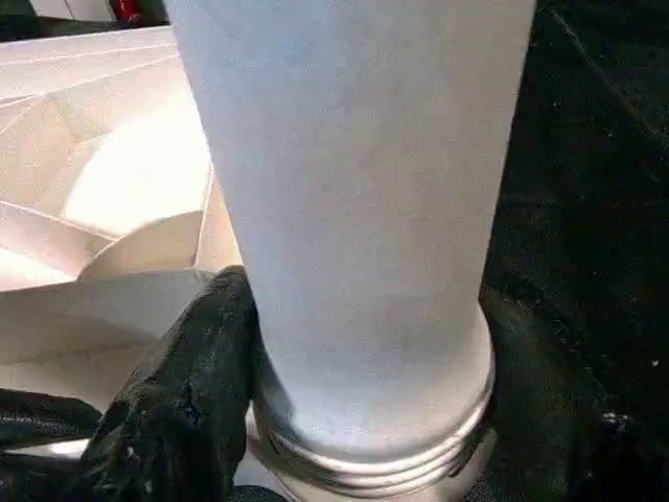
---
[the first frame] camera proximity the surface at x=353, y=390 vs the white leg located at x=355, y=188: the white leg located at x=355, y=188
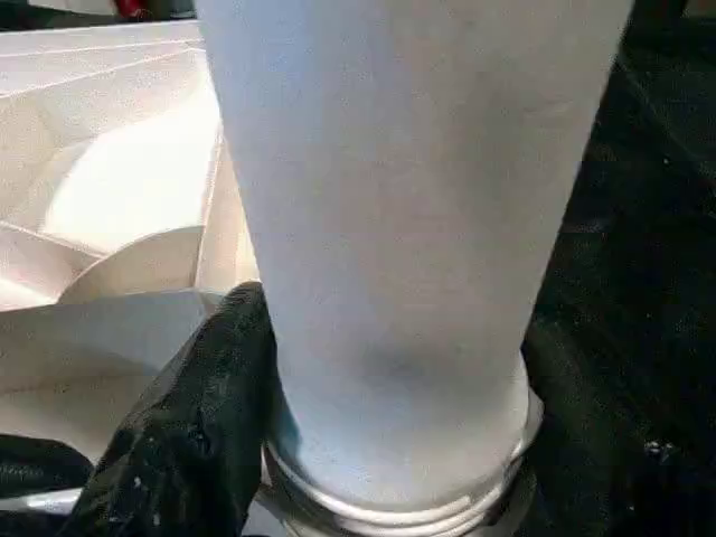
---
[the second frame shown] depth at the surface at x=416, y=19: 38 millimetres
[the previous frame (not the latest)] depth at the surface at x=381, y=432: 75 millimetres
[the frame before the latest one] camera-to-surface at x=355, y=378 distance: 70 millimetres
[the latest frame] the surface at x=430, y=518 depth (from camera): 79 millimetres
